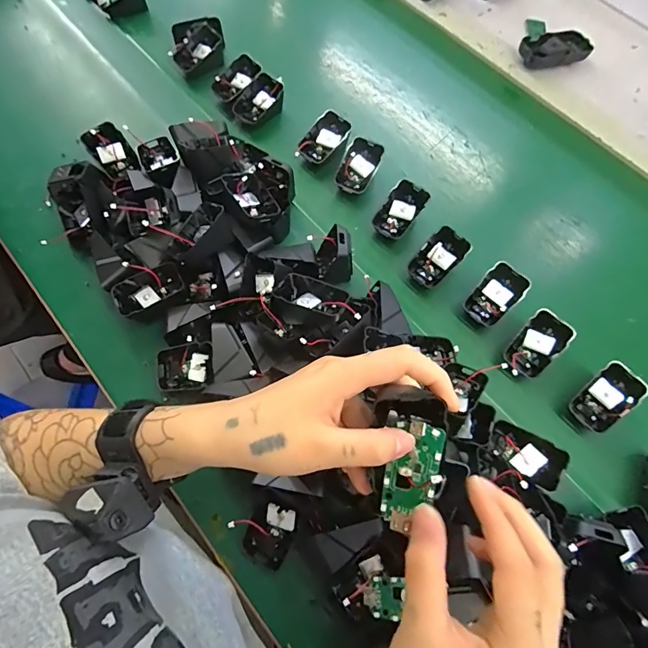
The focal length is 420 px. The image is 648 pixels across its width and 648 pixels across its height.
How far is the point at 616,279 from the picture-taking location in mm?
612

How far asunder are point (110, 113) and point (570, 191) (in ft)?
2.22

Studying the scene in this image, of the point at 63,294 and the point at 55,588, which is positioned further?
the point at 63,294

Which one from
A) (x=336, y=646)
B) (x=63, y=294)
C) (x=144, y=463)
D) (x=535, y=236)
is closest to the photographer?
(x=144, y=463)

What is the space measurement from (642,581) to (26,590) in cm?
42.3

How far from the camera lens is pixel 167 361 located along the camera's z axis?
1.396 feet

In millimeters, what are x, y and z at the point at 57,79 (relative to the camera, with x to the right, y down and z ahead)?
(-377, -347, 592)

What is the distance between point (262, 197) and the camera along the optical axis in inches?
18.66

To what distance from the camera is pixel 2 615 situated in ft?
0.59

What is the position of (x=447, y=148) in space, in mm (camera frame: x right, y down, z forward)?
(172, -244, 581)

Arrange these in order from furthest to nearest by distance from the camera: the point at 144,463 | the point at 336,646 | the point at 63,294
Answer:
1. the point at 63,294
2. the point at 336,646
3. the point at 144,463

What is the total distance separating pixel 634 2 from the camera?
72.4 centimetres

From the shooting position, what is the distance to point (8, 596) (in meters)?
0.19

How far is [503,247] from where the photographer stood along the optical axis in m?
0.69

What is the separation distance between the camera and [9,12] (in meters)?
0.65

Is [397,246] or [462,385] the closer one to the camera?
[462,385]

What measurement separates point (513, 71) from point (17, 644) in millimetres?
819

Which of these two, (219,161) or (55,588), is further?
(219,161)

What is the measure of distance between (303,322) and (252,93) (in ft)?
1.15

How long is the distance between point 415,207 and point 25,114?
1.839 feet

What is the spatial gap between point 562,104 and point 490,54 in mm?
140

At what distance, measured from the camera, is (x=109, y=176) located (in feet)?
1.68

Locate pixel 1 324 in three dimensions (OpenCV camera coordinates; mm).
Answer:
(-448, 0, 580)
